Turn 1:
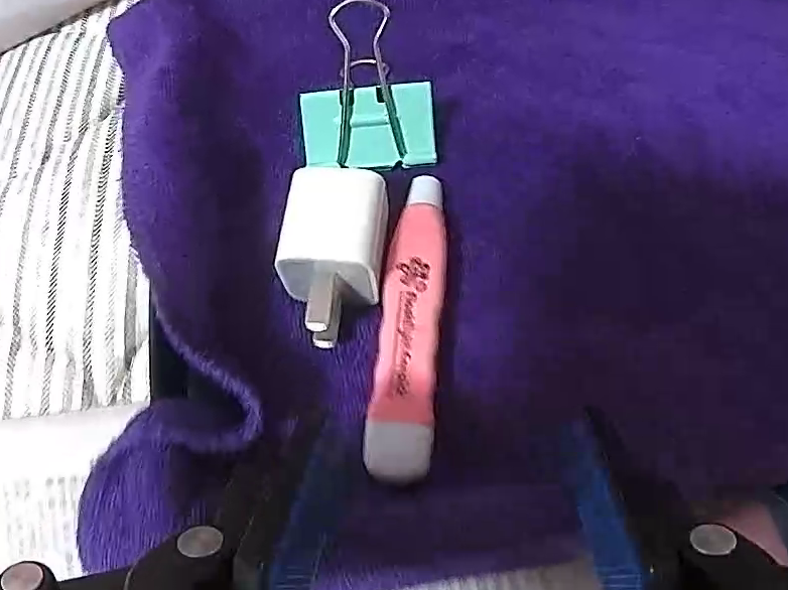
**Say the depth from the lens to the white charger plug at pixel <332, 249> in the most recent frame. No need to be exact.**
15 cm

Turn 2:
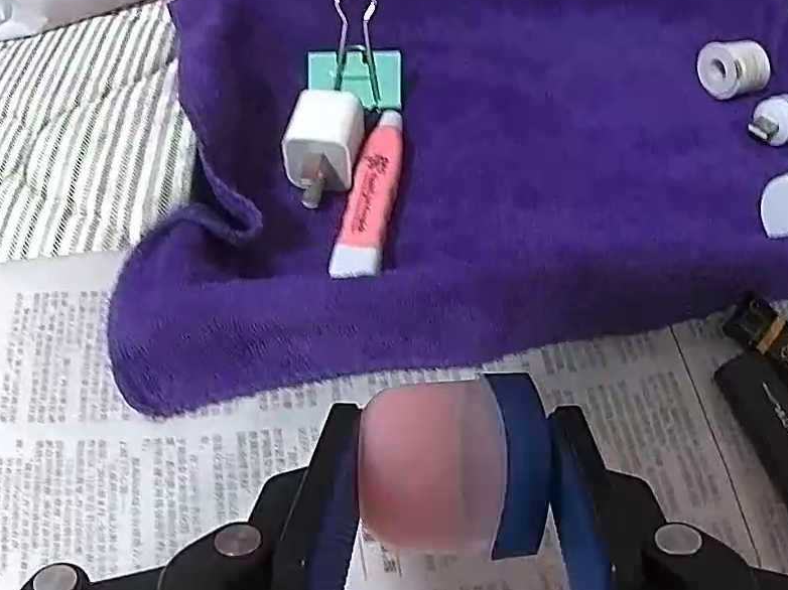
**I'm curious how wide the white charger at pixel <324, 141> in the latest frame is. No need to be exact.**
3 cm

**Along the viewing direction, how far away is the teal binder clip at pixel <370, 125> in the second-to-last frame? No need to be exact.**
19 cm

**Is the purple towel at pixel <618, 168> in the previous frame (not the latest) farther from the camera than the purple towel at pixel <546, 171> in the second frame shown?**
Nope

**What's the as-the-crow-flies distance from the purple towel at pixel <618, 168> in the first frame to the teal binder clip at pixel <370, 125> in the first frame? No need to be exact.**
8 cm

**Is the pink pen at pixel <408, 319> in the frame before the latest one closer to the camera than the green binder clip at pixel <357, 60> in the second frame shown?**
Yep

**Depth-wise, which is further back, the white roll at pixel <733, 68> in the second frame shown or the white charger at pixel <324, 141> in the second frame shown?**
The white roll

